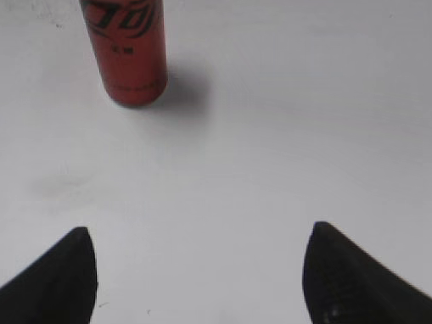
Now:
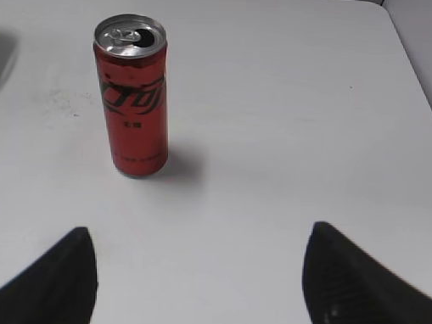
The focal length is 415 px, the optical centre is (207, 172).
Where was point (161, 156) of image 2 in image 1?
[159, 82]
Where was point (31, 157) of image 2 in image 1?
[10, 82]
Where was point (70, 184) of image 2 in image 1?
[57, 115]
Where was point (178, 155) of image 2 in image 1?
[179, 78]
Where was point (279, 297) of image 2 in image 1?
[289, 244]
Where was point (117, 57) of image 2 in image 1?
out of view
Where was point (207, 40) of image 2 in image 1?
out of view
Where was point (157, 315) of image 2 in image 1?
[159, 264]
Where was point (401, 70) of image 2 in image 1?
out of view
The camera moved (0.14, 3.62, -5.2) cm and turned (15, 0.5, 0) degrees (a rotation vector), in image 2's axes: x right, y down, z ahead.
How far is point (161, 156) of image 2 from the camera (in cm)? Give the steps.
Match in image 1: (159, 82)
Lens distortion: small
Without the rotation = (159, 82) rotated by (-15, -0.5, 0) degrees = (156, 192)
Parallax in y = 192 - 156 = 36 px
Pixels from centre = 192 - 172 = 20 px
Depth = (focal length · move down - pixels from centre · move ahead) / parallax = (415 · 3.62 - 20 · (-5.2)) / 36 = (1502.3 - (-104)) / 36 = 1606.3 / 36 = 44.6 cm
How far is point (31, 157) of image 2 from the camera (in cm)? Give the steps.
Match in image 1: (10, 82)
Lens distortion: small
Without the rotation = (10, 82) rotated by (-15, -0.5, 0) degrees = (10, 192)
Parallax in y = 192 - 157 = 35 px
Pixels from centre = 192 - 172 = 20 px
Depth = (focal length · move down - pixels from centre · move ahead) / parallax = (415 · 3.62 - 20 · (-5.2)) / 35 = (1502.3 - (-104)) / 35 = 1606.3 / 35 = 45.9 cm
